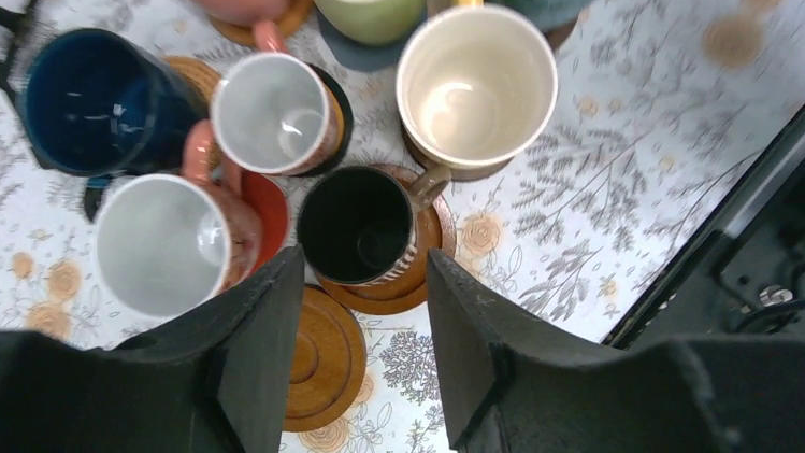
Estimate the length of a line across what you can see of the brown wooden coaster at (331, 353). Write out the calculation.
Physical size: about 9.4 cm
Opposite edges: (320, 427), (338, 302)
Size in pixels = sqrt((338 - 320)^2 + (427 - 302)^2) = 126 px
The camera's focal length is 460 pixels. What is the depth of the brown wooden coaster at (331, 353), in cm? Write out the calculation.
Depth = focal length * physical size / size in pixels = 460 * 9.4 / 126 = 34.3 cm
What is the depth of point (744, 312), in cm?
31.8
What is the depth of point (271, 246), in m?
0.35
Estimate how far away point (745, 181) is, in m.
0.32
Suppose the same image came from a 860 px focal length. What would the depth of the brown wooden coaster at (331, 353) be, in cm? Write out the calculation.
Depth = focal length * physical size / size in pixels = 860 * 9.4 / 126 = 64.2 cm
